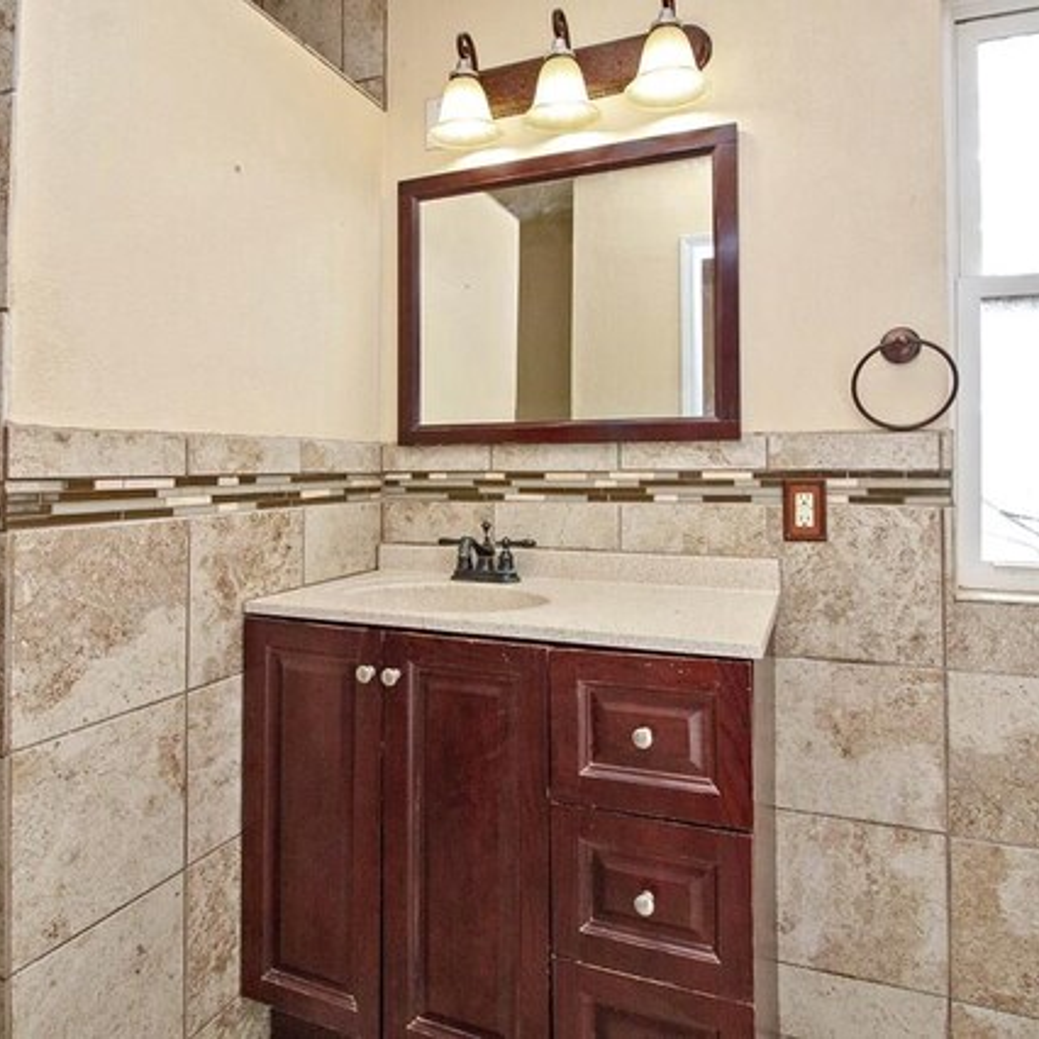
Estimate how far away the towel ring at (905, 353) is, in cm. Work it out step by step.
Endpoints: (849, 379), (960, 379)
Actual span ≈ 21.8 cm
Apparent span = 960 - 849 = 111 px
Focal length ≈ 750 px
Distance from the camera = focal length × actual span / apparent span = 750 × 21.8 / 111 = 147.3 cm
